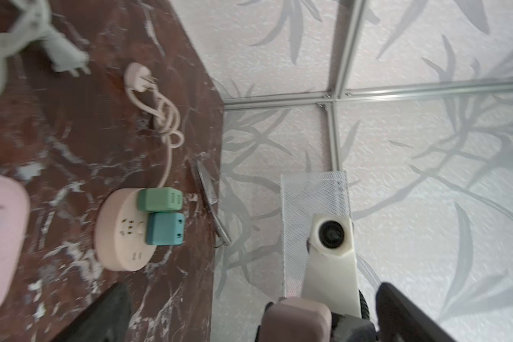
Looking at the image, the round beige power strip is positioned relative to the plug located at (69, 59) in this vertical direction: down.
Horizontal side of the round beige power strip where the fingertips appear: right
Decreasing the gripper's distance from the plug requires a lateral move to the left.
